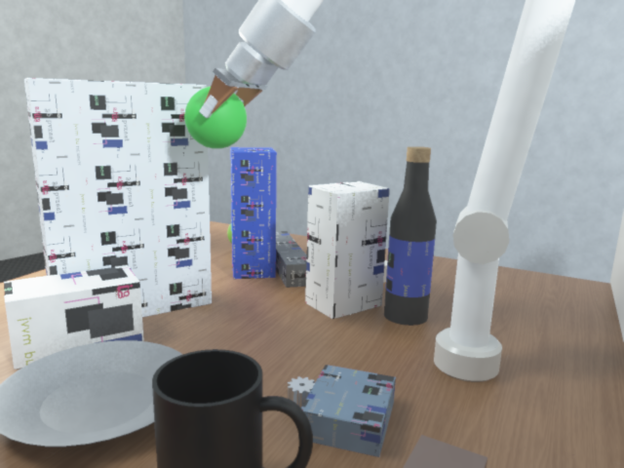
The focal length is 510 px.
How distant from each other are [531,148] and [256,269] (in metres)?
2.31

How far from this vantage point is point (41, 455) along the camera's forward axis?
41.9cm

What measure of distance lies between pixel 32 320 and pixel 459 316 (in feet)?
1.49

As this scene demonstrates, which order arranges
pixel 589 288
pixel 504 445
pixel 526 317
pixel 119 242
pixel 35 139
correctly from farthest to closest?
1. pixel 589 288
2. pixel 526 317
3. pixel 119 242
4. pixel 35 139
5. pixel 504 445

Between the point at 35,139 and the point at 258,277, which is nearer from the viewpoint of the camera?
the point at 35,139

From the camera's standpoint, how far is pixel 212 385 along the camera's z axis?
39.5cm

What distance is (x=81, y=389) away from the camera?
506 mm

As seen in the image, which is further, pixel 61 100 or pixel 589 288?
pixel 589 288

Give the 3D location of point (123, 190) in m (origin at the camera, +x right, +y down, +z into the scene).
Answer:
(-0.232, -0.053, 0.630)

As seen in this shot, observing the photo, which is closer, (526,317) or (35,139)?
(35,139)

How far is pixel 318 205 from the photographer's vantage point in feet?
2.25

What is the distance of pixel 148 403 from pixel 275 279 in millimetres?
374

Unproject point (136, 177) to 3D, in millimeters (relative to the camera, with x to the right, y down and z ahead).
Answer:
(-217, -70, 635)

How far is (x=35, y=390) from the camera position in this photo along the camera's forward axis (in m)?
0.49

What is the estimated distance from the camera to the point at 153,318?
680 millimetres

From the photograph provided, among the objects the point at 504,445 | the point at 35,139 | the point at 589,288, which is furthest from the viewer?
the point at 589,288

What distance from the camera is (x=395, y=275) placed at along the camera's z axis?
2.204ft

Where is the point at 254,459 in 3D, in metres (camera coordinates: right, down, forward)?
(-0.039, 0.156, 0.353)

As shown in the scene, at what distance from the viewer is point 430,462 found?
0.35 metres

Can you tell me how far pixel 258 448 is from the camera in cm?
35.7

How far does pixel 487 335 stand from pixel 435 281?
30.1cm

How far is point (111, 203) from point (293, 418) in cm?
39.7

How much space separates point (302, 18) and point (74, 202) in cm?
33.7
